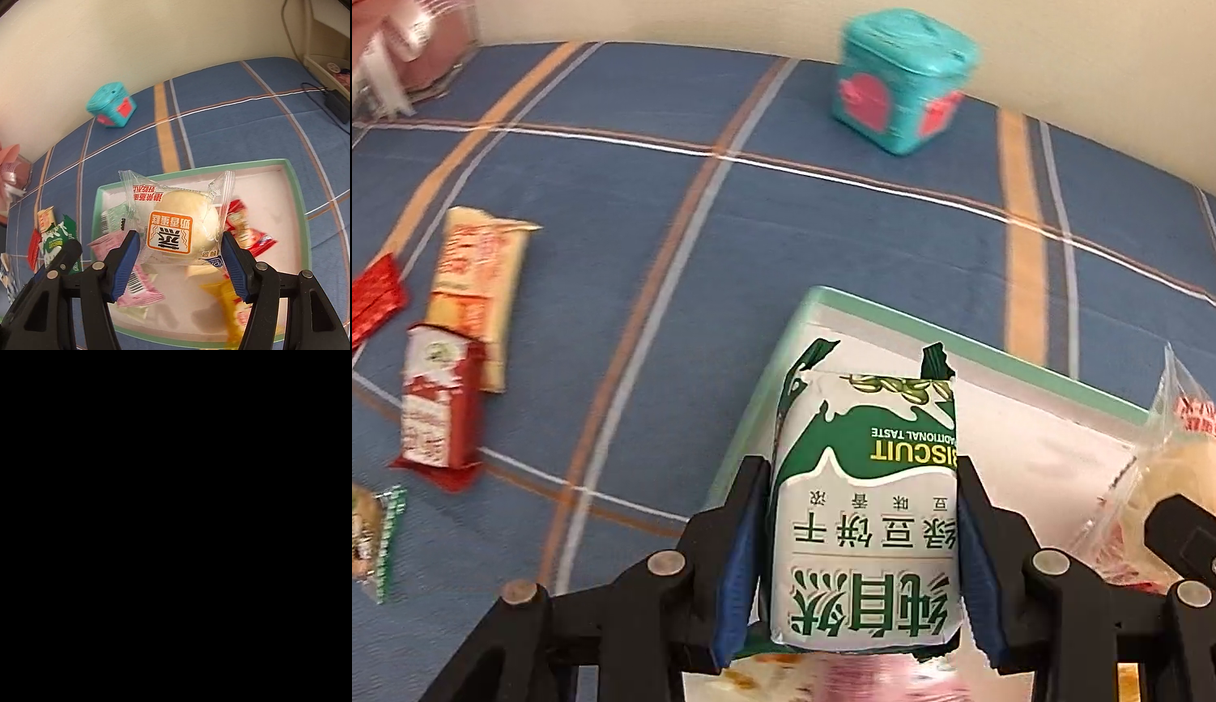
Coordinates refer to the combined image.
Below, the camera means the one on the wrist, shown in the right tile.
Depth of the spot at x=634, y=38 from the viewer in centimetres? Round it.
Answer:
43 cm
depth of the teal box at x=904, y=78 relative to the spot at x=458, y=278, how much more
(Unit: centimetres) Round it.
Answer:
5 cm
Find the distance between the bun at x=1210, y=484 and the camera. (Unit: centimetres) Round it.
Answer:
10 cm
Which of the orange biscuit pack at x=478, y=281 or the spot at x=873, y=384 is the shorter distance from the camera?
Answer:
The spot at x=873, y=384
How much distance separates the camera from the spot at x=988, y=91 in centimetres? Round it.
Answer:
40 cm
Which one is closer to the lens, the spot at x=757, y=217 or the spot at x=1047, y=67, in this image?
Answer:
The spot at x=757, y=217
